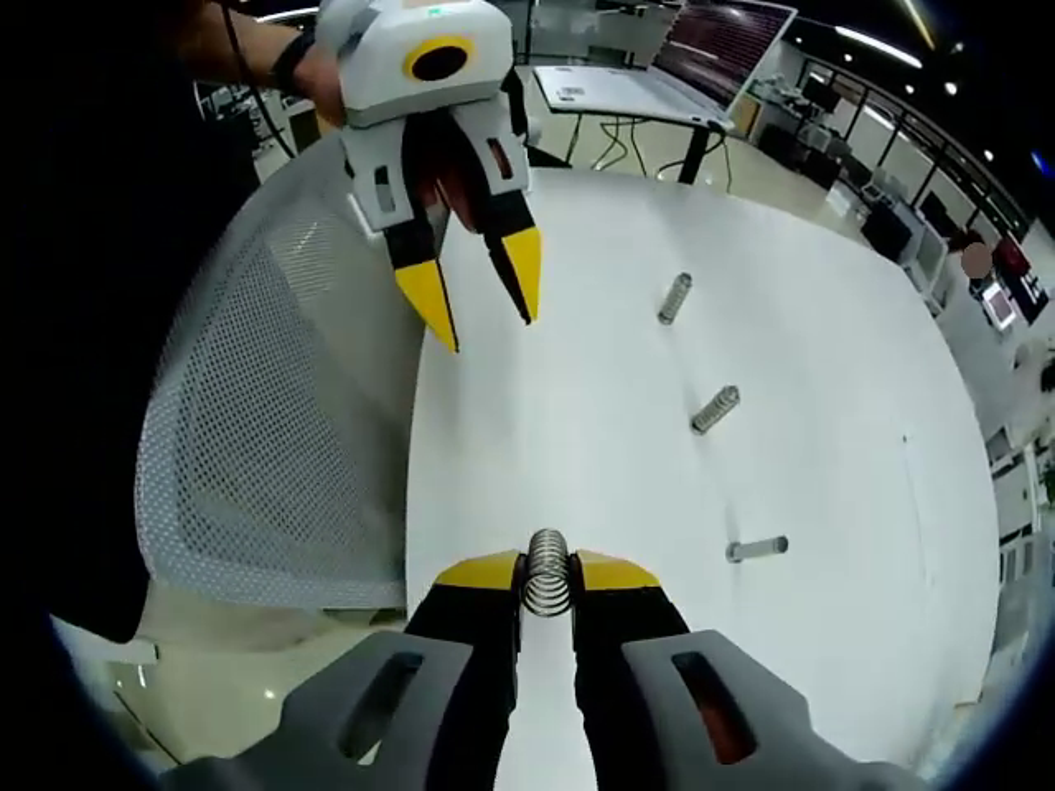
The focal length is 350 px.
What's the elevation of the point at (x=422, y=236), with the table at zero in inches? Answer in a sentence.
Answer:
Its height is 5.6 in.
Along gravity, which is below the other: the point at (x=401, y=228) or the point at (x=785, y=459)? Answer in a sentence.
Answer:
It's the point at (x=785, y=459).
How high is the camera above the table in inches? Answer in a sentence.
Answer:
The camera is at 9.3 in.
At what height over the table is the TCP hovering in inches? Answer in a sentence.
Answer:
The tips are 3.8 in up.
